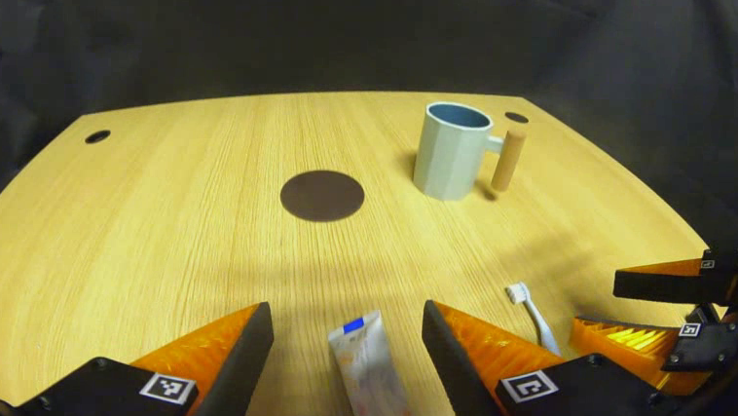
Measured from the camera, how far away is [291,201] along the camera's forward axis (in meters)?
0.305

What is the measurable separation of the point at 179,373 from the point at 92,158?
46.9cm

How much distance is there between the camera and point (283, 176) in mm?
344

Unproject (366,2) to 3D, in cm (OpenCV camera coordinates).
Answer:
(0.4, -43.5, 46.6)

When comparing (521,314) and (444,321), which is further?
(521,314)

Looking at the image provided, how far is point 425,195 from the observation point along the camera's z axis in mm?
334

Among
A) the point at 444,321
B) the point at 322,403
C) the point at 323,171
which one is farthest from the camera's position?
the point at 323,171

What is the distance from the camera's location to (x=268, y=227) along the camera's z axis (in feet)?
0.911

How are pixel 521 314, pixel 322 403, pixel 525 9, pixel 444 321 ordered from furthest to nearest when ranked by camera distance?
pixel 525 9 → pixel 521 314 → pixel 322 403 → pixel 444 321

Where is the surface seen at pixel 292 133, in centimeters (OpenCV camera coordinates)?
(-11.2, -12.2, 43.4)

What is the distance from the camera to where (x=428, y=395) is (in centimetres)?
16.8

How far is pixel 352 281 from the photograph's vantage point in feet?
0.785

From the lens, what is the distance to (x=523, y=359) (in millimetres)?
90

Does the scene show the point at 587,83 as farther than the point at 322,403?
Yes

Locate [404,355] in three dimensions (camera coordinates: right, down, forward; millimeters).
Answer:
(26, 115, 193)

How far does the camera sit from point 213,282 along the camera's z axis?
0.723ft

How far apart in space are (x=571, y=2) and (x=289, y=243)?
33.47 inches

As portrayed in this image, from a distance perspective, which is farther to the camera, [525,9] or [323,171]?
[525,9]

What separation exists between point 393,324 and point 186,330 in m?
0.150

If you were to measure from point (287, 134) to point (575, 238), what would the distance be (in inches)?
16.20

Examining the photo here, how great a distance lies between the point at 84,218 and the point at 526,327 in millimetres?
457

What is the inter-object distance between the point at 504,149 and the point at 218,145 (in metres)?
0.368

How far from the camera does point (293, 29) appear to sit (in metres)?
0.478
